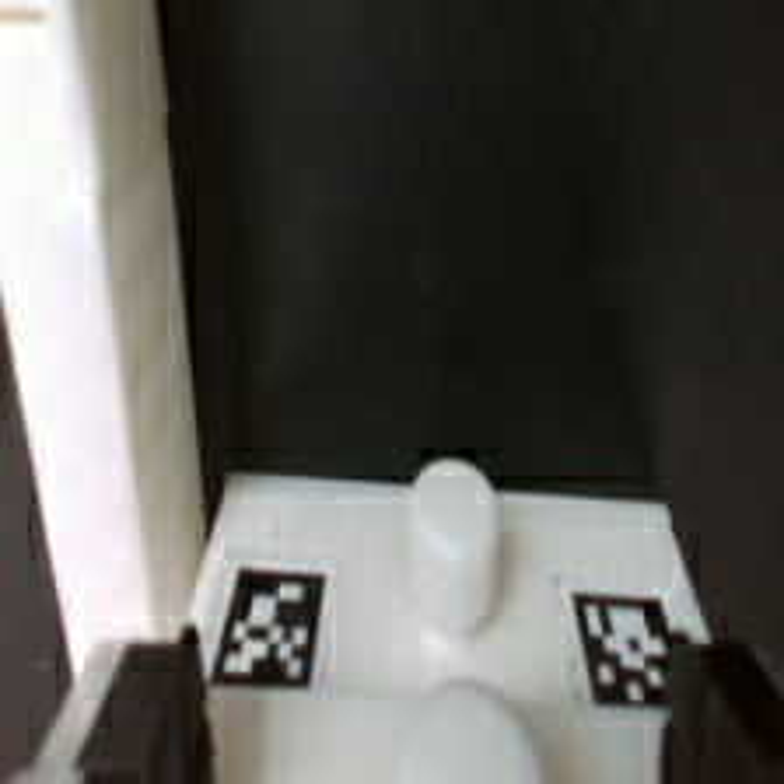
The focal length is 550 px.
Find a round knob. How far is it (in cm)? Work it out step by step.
Position in the image: (456, 530)
Endpoints: (411, 546), (498, 546)
Apparent span = 498 - 411 = 87 px
Real span: about 1.8 cm
Distance from the camera = focal length * real span / apparent span = 550 * 1.8 / 87 = 11.4 cm
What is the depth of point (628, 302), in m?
0.126
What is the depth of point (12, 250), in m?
0.096
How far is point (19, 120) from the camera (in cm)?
9.0
